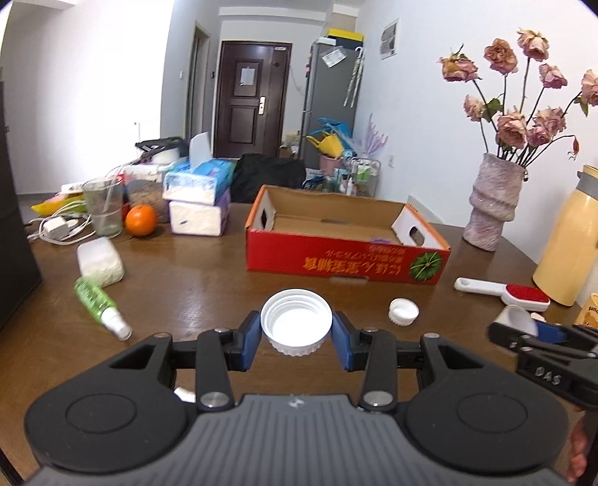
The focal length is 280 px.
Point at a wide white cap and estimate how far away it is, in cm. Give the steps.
Pixel: (297, 326)
Edges: (296, 288), (296, 356)
Span in the image = 356 − 288 = 68 px
Real span ≈ 3.7 cm
Depth = focal length × real span ÷ span in the image = 280 × 3.7 ÷ 68 = 15.2 cm
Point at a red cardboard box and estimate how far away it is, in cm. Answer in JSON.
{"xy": [348, 263], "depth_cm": 41.5}
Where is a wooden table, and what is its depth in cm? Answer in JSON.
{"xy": [193, 283], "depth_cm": 37.6}
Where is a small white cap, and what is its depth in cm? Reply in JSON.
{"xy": [404, 312], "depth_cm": 34.8}
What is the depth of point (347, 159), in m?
2.232
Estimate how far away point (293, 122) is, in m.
4.338
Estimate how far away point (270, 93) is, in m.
4.099
